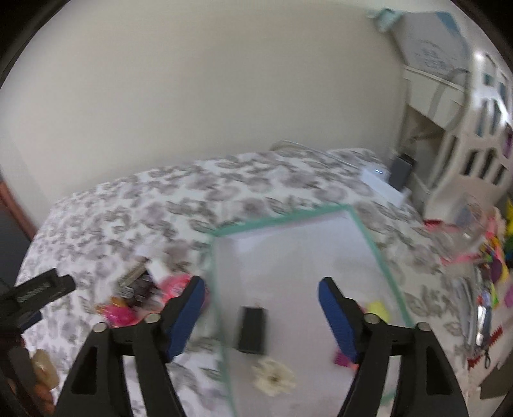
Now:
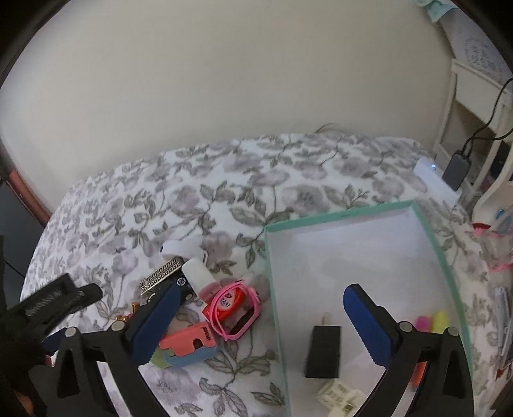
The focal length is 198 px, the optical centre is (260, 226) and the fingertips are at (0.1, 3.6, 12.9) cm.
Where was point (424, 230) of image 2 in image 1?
[359, 229]
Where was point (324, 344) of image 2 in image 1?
[251, 324]
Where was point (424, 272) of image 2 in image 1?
[358, 266]
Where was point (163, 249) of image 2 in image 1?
[135, 253]
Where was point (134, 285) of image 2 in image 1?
[113, 285]
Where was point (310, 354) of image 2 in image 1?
[241, 333]
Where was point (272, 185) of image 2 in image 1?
[223, 199]
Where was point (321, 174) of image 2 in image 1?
[266, 187]
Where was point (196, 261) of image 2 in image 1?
[161, 263]
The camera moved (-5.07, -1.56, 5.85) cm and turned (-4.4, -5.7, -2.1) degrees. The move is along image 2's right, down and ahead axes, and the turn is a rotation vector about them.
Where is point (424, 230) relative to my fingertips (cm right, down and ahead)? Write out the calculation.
Same point in image 1: (359, 229)
Lens distortion: too large to triangulate
Estimated depth ≈ 21.2 cm
Right of the camera ≈ 23.9 cm
Down from the camera ≈ 0.6 cm
Offset = (right, down, depth) - fingertips = (23.9, 0.6, 21.2) - (0.1, 3.6, 12.9) = (23.8, -3.0, 8.3) cm
Between the fingers? no
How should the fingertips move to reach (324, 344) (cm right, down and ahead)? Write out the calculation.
Same point in image 1: (251, 324)
Lens distortion: too large to triangulate
Estimated depth ≈ 14.4 cm
Right of the camera ≈ 5.7 cm
Down from the camera ≈ 10.4 cm
Offset = (right, down, depth) - fingertips = (5.7, 10.4, 14.4) - (0.1, 3.6, 12.9) = (5.6, 6.8, 1.5) cm
Between the fingers? no
